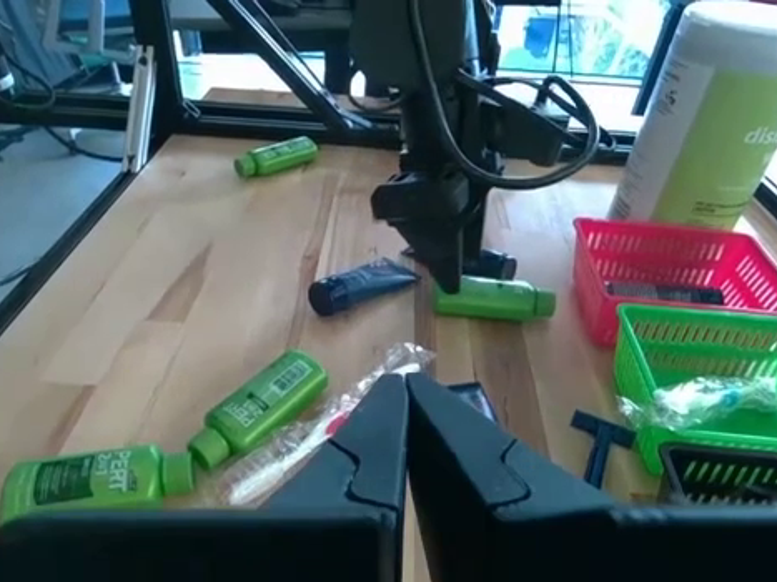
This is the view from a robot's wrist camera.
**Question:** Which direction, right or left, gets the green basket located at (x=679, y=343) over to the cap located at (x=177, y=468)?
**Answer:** left

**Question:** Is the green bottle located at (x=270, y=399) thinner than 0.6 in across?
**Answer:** no

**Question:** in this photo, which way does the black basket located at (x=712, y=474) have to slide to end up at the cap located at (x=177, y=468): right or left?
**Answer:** left

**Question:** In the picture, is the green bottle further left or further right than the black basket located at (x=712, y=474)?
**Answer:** left

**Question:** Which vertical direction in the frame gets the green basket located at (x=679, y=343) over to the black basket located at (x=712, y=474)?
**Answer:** down

